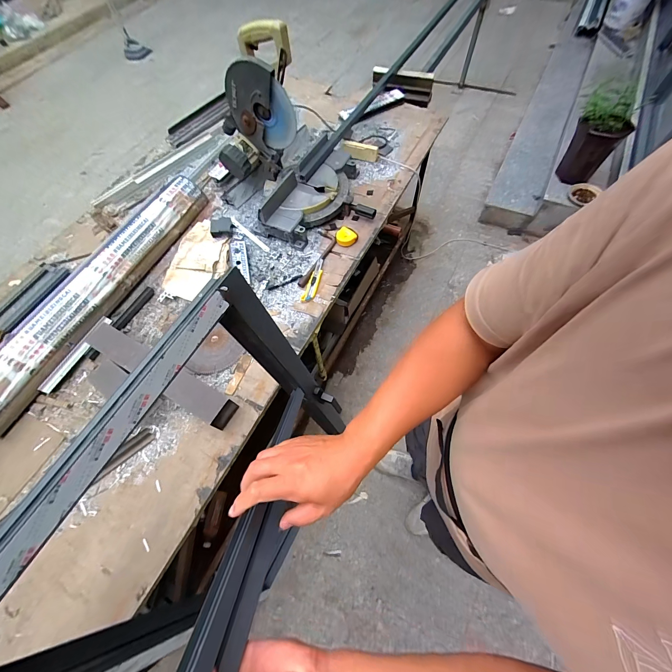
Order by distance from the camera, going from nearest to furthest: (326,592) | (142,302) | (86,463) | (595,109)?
(86,463)
(142,302)
(326,592)
(595,109)

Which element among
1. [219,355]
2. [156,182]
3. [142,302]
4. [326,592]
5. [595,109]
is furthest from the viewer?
[595,109]

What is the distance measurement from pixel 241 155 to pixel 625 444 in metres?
1.297

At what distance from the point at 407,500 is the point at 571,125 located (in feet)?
8.423

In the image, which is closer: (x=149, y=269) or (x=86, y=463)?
(x=86, y=463)

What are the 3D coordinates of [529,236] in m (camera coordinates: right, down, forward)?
(1.321, -0.683, 2.062)

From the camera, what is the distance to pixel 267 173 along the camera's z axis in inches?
48.15

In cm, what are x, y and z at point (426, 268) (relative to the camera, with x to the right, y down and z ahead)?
(58.3, -43.7, 194.6)

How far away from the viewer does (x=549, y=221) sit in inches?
77.42

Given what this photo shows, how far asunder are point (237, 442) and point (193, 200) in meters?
0.981

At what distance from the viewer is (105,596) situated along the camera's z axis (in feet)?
2.106

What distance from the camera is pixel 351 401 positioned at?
1.556 meters

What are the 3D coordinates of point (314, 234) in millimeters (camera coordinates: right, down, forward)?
(-81, -385, 1152)

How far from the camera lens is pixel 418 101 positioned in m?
1.664

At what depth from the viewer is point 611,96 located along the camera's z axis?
1.620 metres

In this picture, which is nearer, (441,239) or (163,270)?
(163,270)

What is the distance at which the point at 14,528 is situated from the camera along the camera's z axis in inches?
14.29

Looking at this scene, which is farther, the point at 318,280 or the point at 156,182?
the point at 156,182

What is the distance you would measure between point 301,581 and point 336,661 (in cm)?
115.6

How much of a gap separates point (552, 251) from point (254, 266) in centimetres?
100.6

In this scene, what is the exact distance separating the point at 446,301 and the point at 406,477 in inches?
41.11

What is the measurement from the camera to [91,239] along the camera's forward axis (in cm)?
123.6

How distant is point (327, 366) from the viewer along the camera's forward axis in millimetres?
1447
